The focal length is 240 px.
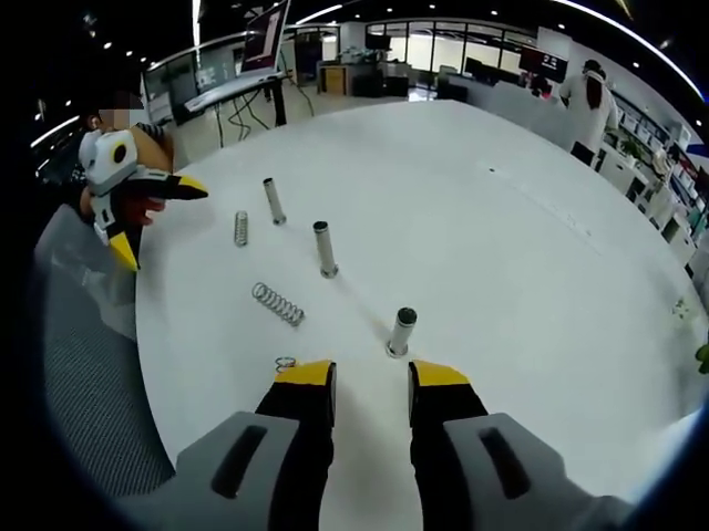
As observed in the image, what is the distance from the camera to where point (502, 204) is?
29.6 cm

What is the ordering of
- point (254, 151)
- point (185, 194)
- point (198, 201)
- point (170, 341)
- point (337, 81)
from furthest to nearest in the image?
point (337, 81)
point (254, 151)
point (198, 201)
point (185, 194)
point (170, 341)

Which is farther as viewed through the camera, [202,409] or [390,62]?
[390,62]

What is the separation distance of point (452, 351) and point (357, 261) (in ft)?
0.394

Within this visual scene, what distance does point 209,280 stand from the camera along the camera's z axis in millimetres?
211

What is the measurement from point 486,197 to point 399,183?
0.133 metres

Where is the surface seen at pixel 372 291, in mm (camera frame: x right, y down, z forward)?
(8, 26, 205)

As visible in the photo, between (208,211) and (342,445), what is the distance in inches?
13.37

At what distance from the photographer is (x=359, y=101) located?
382.3cm

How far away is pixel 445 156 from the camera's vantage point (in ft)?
1.287

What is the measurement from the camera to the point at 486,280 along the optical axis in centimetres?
21.0

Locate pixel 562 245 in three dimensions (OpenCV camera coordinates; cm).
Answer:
(28.0, -2.4, 24.4)

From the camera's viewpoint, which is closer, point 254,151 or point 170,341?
point 170,341

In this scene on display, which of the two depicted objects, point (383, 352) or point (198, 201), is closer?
point (383, 352)

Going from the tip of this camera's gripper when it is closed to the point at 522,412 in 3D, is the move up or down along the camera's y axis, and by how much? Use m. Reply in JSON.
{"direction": "down", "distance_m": 0.057}

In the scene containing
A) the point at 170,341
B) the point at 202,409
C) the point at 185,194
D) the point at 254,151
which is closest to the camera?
the point at 202,409

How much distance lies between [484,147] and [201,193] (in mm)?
561

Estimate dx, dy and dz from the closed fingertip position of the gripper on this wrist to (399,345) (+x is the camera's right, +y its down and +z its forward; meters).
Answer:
(0.020, -0.004, 0.028)

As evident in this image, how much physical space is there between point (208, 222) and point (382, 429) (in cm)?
32.0

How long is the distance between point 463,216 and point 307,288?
20.5 centimetres

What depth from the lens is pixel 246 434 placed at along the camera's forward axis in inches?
1.97

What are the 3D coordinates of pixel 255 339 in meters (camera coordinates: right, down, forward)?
(-0.090, 0.064, 0.173)

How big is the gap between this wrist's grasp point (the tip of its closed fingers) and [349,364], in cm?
4.2

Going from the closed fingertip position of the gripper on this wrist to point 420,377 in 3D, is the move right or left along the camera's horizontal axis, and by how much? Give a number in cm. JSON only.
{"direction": "right", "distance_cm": 1.9}

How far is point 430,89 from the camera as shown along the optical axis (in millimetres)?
3961

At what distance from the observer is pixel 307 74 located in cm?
400.4

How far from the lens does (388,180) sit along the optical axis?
32.5 centimetres
